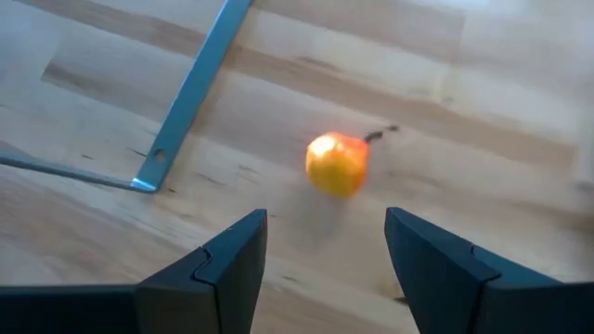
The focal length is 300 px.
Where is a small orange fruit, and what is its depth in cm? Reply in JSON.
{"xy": [338, 164], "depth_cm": 13.4}
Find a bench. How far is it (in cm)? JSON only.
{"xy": [483, 83], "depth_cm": 16.4}
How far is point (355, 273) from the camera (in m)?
0.144
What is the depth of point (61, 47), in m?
0.181
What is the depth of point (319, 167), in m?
0.136
